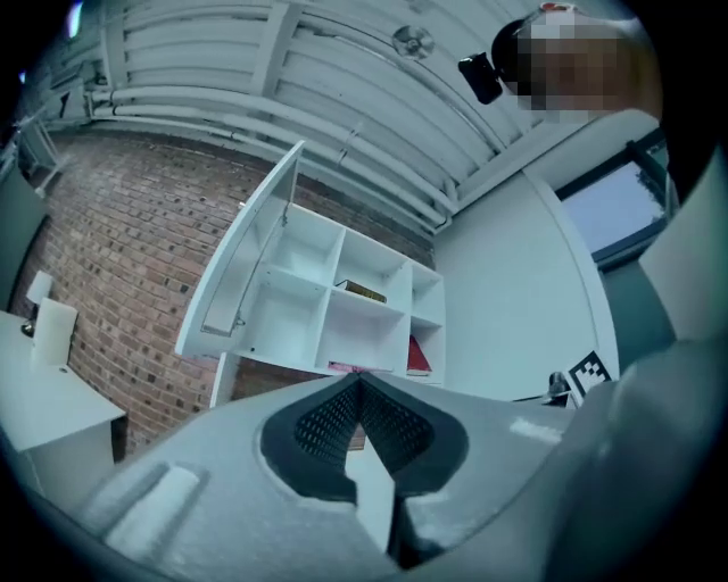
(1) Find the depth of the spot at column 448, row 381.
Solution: 109.7 centimeters
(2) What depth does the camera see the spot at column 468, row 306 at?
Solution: 117.0 centimeters
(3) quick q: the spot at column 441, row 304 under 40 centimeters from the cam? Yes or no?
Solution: No
